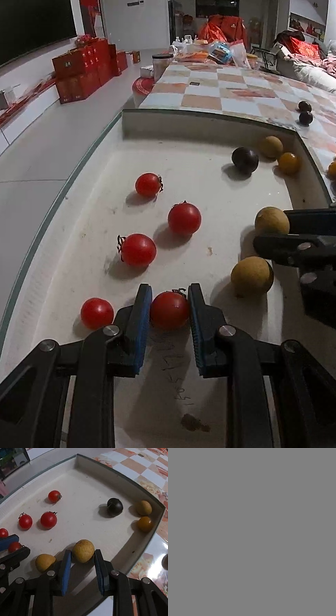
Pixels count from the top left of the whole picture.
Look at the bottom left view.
The physical width of the tan fruit near (83, 551) comes out to 2.3cm.
The tan fruit near (83, 551) appears at a camera distance of 10.9cm.
